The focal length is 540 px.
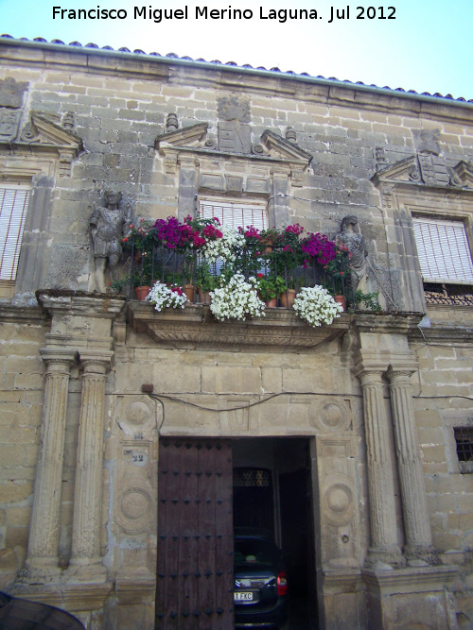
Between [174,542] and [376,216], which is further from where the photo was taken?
[376,216]

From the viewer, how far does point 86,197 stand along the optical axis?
24.2ft

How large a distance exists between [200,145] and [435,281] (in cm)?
410

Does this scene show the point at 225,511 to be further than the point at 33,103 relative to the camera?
No

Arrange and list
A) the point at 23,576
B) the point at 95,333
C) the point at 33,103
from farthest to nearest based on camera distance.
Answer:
the point at 33,103
the point at 95,333
the point at 23,576

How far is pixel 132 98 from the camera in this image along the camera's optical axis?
26.5 feet

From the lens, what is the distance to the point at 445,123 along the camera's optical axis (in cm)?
919

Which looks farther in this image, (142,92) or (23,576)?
(142,92)

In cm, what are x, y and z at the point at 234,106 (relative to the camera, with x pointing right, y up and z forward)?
(-4, 324, 838)

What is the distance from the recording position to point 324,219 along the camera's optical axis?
801cm

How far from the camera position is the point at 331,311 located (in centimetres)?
664

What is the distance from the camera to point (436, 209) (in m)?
8.55

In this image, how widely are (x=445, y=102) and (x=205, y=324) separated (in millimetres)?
5838

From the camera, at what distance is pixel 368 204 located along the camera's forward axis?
8.28 m

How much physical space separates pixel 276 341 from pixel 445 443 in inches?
104

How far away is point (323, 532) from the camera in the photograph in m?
6.46

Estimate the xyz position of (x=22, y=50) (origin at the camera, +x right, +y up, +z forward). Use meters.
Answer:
(-3.12, 3.85, 7.86)

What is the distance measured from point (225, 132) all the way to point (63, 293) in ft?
12.0

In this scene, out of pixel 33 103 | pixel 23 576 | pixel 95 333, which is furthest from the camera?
pixel 33 103

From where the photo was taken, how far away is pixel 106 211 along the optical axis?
7.03m

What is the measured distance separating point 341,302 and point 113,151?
152 inches

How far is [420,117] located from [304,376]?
513cm

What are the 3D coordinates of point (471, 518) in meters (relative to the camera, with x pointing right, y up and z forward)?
(2.98, -2.58, 6.84)
